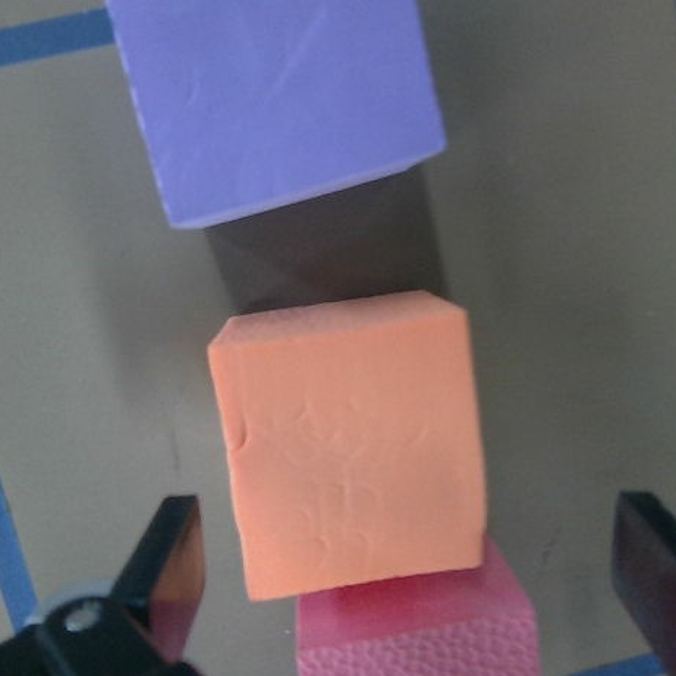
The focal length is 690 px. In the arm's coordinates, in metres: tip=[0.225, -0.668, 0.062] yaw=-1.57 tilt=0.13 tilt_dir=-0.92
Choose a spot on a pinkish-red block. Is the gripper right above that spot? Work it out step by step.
Pinkish-red block: at (455, 632)
Going straight down, the gripper lands at: (407, 507)
Gap right in the picture ≈ 0.012 m
Gap up in the picture ≈ -0.033 m
Picture right, in the arm's axes = (cos(yaw), sin(yaw)) = (cos(-1.57), sin(-1.57)) = (0.001, -1.000)
Picture up, in the arm's axes = (-sin(yaw), cos(yaw)) = (1.000, 0.001)
Move = gap right * picture right + gap up * picture up = 0.012 * (0.001, -1.000) + (-0.033) * (1.000, 0.001) = (-0.033, -0.012) m
Target = tip + move = (0.225, -0.668) + (-0.033, -0.012) = (0.192, -0.680) m
Distance to move = sqrt((-0.033)^2 + (-0.012)^2) = 0.035 m
Lined up (within 0.02 m)? 0.035 >= 0.02, so no
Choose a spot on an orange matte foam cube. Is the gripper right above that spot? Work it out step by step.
Orange matte foam cube: at (348, 398)
Going straight down, the gripper lands at: (407, 507)
Gap right in the picture ≈ -0.013 m
Gap up in the picture ≈ 0.027 m
Picture right, in the arm's axes = (cos(yaw), sin(yaw)) = (cos(-1.57), sin(-1.57)) = (0.001, -1.000)
Picture up, in the arm's axes = (-sin(yaw), cos(yaw)) = (1.000, 0.001)
Move = gap right * picture right + gap up * picture up = -0.013 * (0.001, -1.000) + 0.027 * (1.000, 0.001) = (0.027, 0.013) m
Target = tip + move = (0.225, -0.668) + (0.027, 0.013) = (0.252, -0.655) m
Distance to move = sqrt(0.027^2 + 0.013^2) = 0.030 m
Lined up (within 0.02 m)? 0.030 >= 0.02, so no
